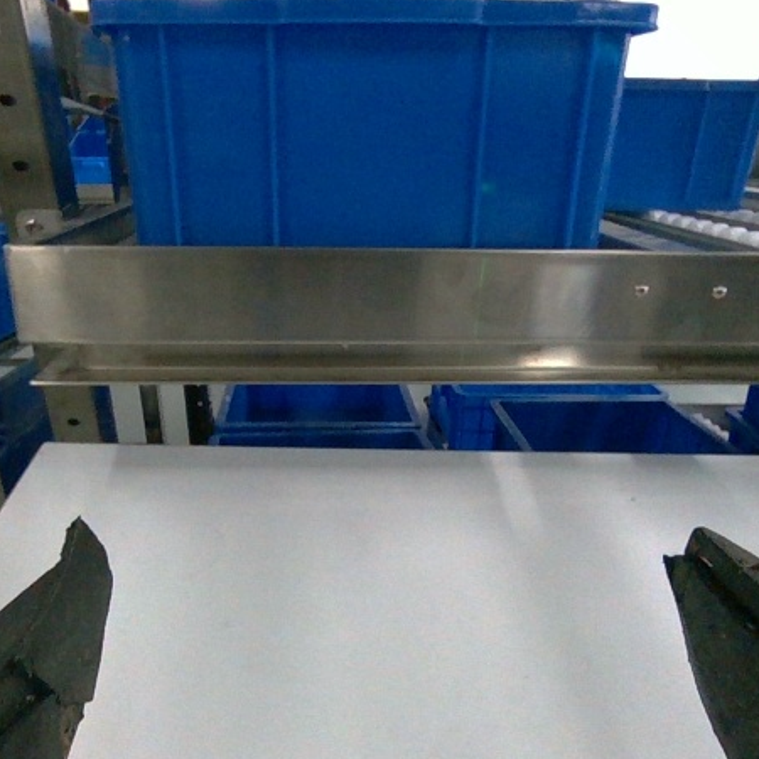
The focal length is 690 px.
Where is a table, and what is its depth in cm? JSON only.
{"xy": [371, 616], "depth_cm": 42.8}
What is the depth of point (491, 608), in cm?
43.5
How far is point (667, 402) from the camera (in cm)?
125.5
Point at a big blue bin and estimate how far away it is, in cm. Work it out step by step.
Pixel: (371, 127)
Edge pixels: (123, 118), (615, 122)
Apparent size = sqrt((615 - 123)**2 + (122 - 118)**2) = 492 px
Actual size ~ 33.0 cm
Depth = focal length * actual size / apparent size = 690 * 33.0 / 492 = 46.3 cm
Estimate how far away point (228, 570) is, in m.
0.462
